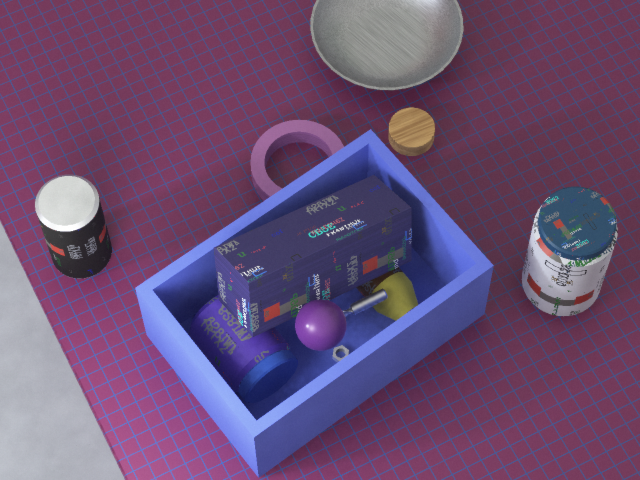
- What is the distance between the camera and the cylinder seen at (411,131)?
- ~1.93 metres
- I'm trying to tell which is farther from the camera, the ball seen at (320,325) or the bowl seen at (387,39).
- the bowl
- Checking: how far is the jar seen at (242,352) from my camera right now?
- ~1.75 metres
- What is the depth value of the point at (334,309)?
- ~1.73 metres
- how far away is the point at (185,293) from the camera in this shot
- ~1.79 metres
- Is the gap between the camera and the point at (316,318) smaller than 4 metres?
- yes
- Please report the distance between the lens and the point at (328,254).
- ~1.73 metres
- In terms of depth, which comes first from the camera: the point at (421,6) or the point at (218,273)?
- the point at (218,273)
